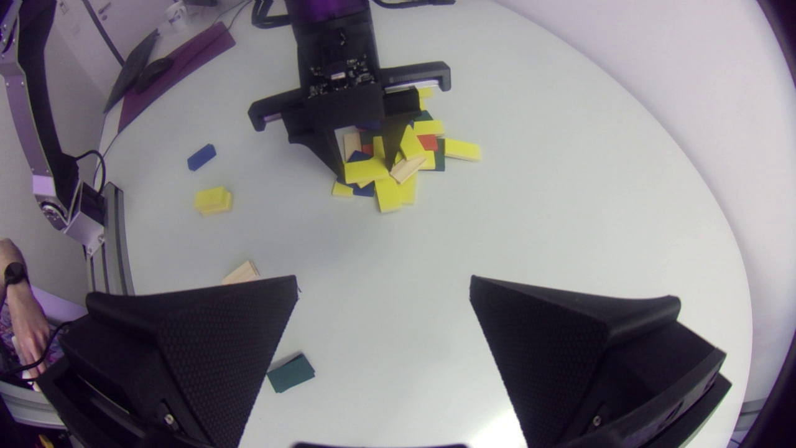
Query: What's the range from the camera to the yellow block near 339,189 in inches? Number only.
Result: 12
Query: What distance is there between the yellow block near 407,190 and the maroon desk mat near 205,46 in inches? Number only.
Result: 25
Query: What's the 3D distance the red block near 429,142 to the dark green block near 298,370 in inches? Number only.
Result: 10
